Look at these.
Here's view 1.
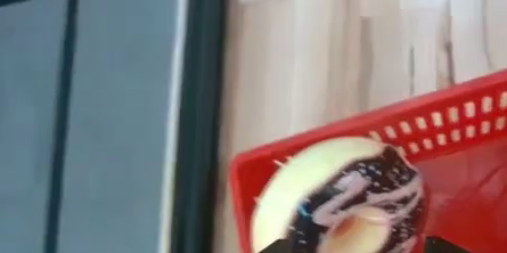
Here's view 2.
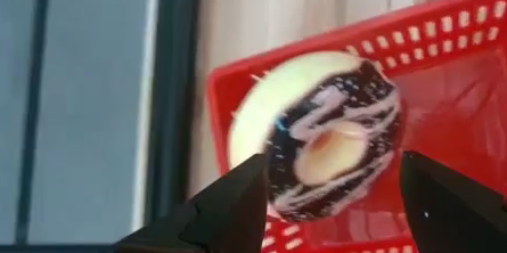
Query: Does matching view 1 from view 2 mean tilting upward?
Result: yes
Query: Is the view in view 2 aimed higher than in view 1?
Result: no
